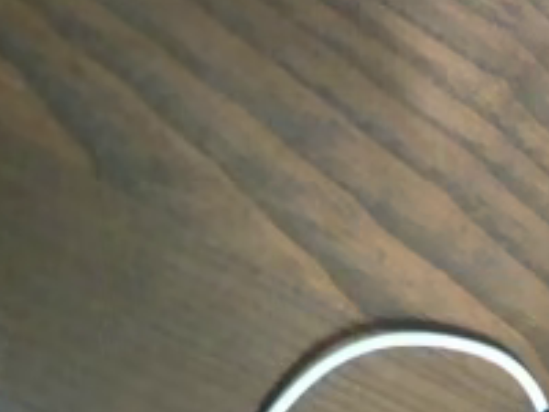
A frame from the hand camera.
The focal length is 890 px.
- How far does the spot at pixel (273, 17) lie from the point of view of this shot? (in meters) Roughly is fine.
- 0.21 m
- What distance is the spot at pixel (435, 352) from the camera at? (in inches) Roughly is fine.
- 9 in
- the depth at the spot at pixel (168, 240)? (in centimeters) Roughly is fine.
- 20 cm
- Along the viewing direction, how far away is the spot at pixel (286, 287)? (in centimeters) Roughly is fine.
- 22 cm
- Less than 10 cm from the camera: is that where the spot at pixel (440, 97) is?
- Nope
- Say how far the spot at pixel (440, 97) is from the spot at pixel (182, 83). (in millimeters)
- 70 mm
